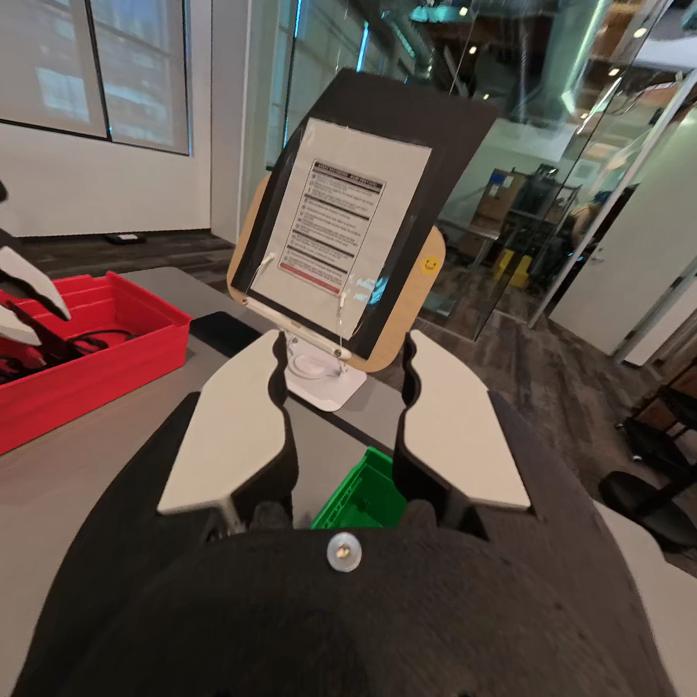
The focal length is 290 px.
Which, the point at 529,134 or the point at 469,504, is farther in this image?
the point at 529,134

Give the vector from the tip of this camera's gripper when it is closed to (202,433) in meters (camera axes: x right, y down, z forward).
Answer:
(-0.037, 0.029, -0.068)

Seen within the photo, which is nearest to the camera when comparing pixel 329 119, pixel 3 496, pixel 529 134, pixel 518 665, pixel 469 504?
pixel 518 665

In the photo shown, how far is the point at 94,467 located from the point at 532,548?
0.47 meters

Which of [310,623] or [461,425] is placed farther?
[461,425]

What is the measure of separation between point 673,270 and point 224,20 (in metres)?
4.78

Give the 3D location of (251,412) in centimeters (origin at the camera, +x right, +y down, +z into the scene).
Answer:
(-2.8, 1.8, 8.4)

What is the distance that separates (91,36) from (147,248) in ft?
4.64

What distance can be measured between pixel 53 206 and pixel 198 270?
106.5 cm

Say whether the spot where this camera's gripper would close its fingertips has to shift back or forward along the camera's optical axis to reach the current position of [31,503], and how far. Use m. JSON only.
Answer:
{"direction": "forward", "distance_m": 0.166}

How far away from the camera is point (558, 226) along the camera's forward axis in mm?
4456

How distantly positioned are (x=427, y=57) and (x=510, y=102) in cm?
154.6

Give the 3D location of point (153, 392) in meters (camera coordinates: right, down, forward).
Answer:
(-0.312, 0.071, 0.468)

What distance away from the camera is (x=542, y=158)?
15.794 feet

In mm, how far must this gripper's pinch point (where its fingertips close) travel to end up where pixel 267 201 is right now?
443

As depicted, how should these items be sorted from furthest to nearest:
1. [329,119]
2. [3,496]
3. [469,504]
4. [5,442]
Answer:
1. [329,119]
2. [5,442]
3. [3,496]
4. [469,504]

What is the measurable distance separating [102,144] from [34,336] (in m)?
3.00

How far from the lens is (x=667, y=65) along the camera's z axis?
2.40 metres

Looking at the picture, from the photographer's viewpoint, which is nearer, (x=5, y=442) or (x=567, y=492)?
(x=567, y=492)

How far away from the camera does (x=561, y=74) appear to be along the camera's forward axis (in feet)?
12.82

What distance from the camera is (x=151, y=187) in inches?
107.31

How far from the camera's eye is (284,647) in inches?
1.59

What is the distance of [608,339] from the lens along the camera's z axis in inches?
134.52

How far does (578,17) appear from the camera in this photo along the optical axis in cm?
284.1

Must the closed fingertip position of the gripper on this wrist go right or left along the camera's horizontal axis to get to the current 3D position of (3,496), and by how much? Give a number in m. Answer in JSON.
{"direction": "left", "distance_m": 0.363}

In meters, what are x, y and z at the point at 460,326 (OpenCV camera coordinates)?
(1.153, -0.229, 3.000)

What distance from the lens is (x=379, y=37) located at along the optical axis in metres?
4.52
